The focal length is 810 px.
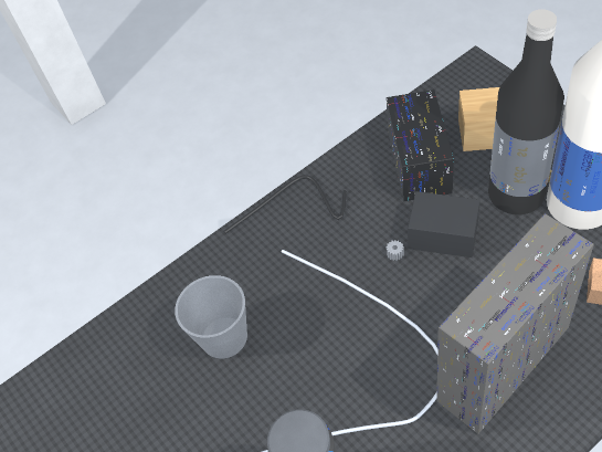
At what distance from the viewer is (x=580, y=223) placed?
102.2 centimetres

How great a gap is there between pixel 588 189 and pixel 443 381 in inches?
11.98

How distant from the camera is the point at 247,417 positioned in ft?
3.107

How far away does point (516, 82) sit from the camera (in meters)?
0.896

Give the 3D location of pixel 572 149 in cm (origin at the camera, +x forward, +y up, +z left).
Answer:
(92.8, 8.9, -31.7)

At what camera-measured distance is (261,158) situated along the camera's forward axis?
2165mm

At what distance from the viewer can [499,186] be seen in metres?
1.029

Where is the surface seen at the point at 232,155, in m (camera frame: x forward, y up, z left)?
(2.184, 0.189, 0.183)

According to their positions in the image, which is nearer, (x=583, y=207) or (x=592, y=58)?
(x=592, y=58)

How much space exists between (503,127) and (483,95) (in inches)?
6.81

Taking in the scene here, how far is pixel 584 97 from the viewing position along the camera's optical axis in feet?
2.812

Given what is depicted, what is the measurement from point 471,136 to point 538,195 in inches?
5.22

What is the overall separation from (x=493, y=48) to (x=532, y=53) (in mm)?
1502

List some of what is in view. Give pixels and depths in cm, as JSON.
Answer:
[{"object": "box", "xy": [420, 144], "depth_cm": 104.9}, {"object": "cup", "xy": [213, 315], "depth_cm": 101.5}]

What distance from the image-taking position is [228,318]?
1.021 meters

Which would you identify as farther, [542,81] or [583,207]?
[583,207]

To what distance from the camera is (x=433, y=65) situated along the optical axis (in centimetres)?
228.2
